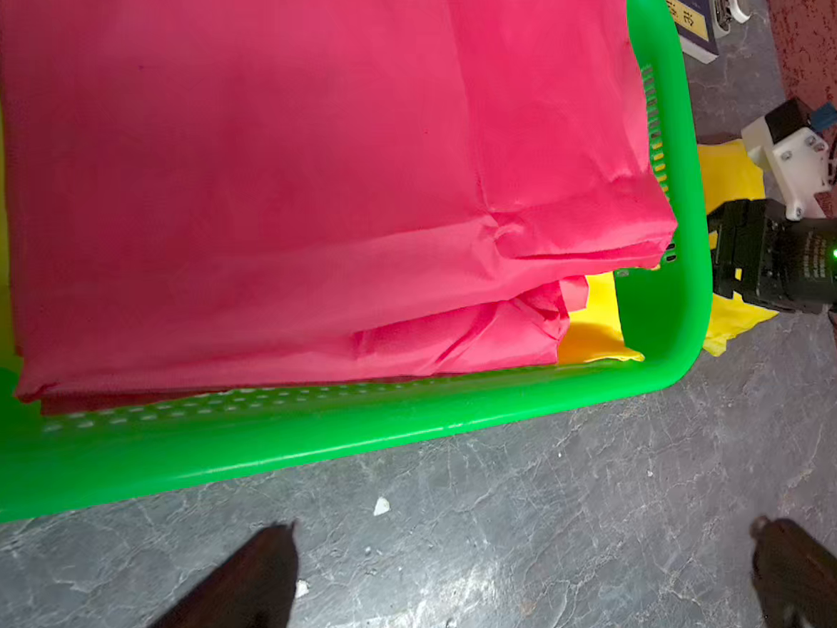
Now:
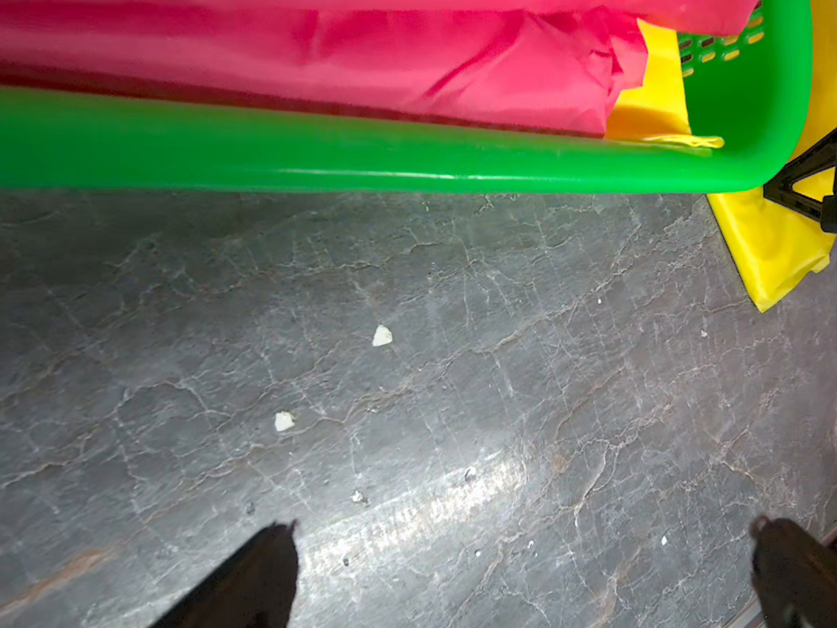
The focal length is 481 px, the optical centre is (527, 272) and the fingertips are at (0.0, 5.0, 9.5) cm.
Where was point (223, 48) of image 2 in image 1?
[307, 358]
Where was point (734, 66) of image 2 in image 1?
[655, 279]
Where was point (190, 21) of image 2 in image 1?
[289, 349]
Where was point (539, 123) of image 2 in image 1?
[510, 364]
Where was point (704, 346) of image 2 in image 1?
[651, 484]
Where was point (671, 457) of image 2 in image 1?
[624, 590]
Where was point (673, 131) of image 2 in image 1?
[609, 346]
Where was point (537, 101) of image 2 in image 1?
[508, 353]
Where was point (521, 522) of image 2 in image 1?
out of view
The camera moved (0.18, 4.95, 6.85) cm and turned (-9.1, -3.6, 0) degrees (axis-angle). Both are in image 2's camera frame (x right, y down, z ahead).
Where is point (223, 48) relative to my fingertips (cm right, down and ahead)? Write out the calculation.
In image 1: (307, 358)
Lens distortion: small, but non-square pixels can throw off triangulation
Depth by eye ~ 11.1 cm
Right of the camera ~ -7.0 cm
Down from the camera ~ -4.9 cm
Offset = (right, down, depth) - fingertips = (-7.0, -4.9, 11.1) - (0.0, 5.0, 9.5) = (-7.0, -9.9, 1.6) cm
Between the fingers? no
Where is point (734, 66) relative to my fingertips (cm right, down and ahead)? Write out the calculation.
In image 1: (655, 279)
Lens distortion: small, but non-square pixels can throw off triangulation
Depth by eye ~ 24.3 cm
Right of the camera ~ 10.5 cm
Down from the camera ~ -9.8 cm
Offset = (right, down, depth) - fingertips = (10.5, -9.8, 24.3) - (0.0, 5.0, 9.5) = (10.5, -14.8, 14.8) cm
Between the fingers? no
